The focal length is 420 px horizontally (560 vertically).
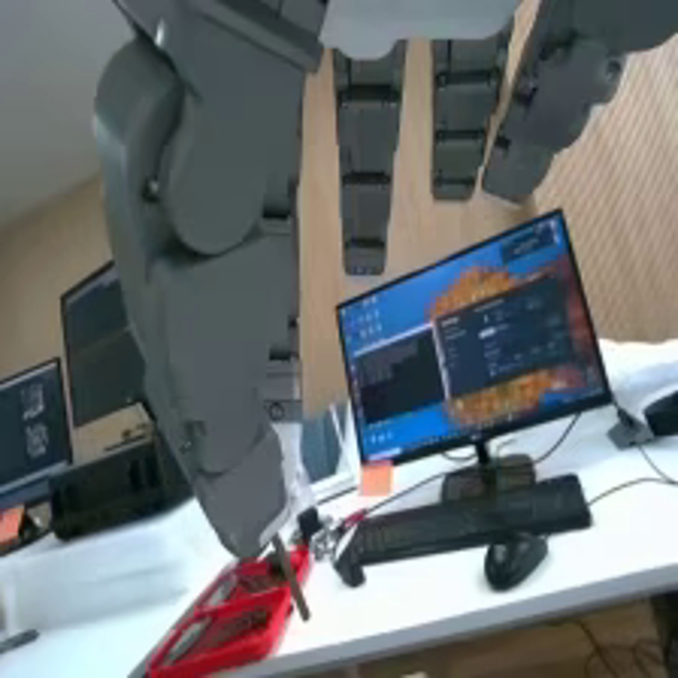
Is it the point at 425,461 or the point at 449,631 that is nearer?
the point at 449,631

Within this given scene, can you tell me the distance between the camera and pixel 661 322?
2190 millimetres

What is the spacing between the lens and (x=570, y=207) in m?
2.272

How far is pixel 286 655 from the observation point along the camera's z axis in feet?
1.987

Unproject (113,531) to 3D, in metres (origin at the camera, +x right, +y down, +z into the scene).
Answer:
(-0.558, 0.355, 0.999)

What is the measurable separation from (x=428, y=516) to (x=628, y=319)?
6.457 feet

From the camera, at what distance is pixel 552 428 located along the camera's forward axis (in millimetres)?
1097

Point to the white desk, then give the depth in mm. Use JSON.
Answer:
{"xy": [407, 609], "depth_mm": 605}

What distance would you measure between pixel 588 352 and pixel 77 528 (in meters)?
1.259

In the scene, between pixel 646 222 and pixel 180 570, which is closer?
pixel 180 570

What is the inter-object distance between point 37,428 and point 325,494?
0.876 m

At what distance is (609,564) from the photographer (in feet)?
1.772

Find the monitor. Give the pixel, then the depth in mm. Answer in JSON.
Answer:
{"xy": [497, 364], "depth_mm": 910}

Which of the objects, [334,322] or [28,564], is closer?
[28,564]

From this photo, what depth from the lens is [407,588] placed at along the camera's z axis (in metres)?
0.655

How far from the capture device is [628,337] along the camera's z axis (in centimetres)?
221.2

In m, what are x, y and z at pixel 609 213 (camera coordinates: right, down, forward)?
(1.449, -0.509, 2.237)

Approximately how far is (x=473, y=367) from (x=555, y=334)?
6.89 inches

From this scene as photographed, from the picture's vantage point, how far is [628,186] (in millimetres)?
2224
